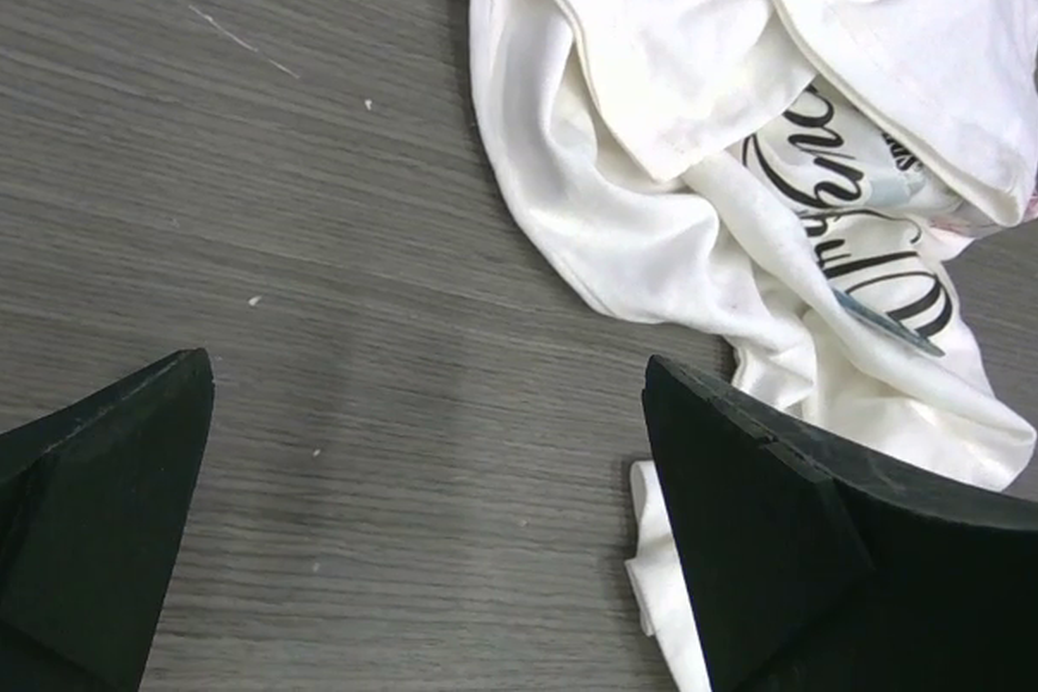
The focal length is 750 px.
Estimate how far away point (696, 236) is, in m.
0.246
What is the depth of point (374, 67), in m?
0.238
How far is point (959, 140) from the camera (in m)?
0.249
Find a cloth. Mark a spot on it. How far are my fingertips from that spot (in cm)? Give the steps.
Where the fingertips would meet: at (422, 372), depth ≈ 14.9 cm
Cloth: at (756, 38), depth ≈ 24.8 cm
Ahead = object depth - fingertip depth = 24.8 - 14.9 = 9.9 cm
Right of the fingertips ≈ 11.0 cm
Down from the fingertips ≈ -9.9 cm
Straight-line distance = √(ahead² + right² + down²) = √(9.9² + 11.0² + (-9.9)²) = 17.8 cm
